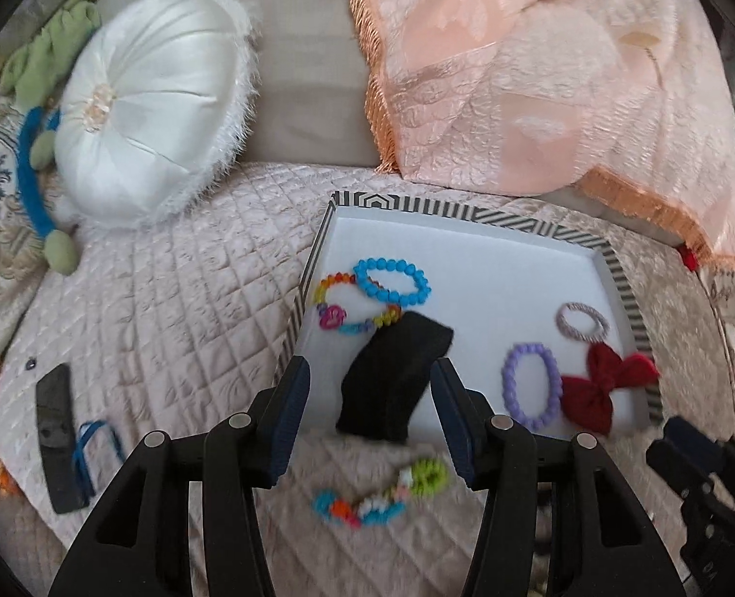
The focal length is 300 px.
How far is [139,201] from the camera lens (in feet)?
0.901

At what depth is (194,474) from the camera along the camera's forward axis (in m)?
0.063

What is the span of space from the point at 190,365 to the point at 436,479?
21.2 cm

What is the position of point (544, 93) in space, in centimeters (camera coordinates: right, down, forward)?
(21.5, -24.8, 25.4)

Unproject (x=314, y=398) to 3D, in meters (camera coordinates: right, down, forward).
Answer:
(-0.038, 0.073, 0.210)

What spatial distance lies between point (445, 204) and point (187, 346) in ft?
0.921

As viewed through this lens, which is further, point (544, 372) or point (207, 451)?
point (544, 372)

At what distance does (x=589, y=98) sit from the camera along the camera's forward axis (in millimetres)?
230

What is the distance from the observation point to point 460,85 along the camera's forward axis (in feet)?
0.885

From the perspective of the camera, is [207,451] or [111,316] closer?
[207,451]

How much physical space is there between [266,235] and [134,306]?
169mm

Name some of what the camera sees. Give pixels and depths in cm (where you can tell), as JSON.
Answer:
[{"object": "quilted sofa cover", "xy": [178, 286], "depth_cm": 26.7}, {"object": "loose multicoloured bracelet", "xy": [380, 514]}, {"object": "rainbow bracelet", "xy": [344, 306]}, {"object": "black folded band", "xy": [397, 375]}]

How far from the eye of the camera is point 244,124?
11.32 inches

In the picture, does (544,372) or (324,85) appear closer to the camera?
(544,372)

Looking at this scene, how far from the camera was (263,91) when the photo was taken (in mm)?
341

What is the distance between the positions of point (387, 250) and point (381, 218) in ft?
0.138

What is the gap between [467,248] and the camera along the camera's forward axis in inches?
11.63

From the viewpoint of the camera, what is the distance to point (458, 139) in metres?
0.337
